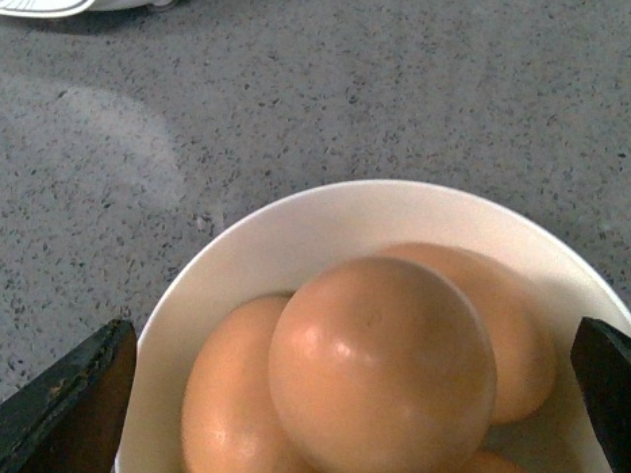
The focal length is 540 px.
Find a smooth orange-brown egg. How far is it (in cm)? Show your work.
Position in the image: (503, 296)
Edge pixels: (442, 246), (544, 400)
Size in pixels = √((544 - 442)² + (400 - 246)²) = 185 px
Actual size ≈ 4.3 cm
Depth = focal length · actual size / size in pixels = 540 · 4.3 / 185 = 12.6 cm
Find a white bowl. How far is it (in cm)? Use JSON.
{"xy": [319, 227], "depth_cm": 15.0}
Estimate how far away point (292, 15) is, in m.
0.281
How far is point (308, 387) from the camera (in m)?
0.091
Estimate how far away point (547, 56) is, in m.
0.240
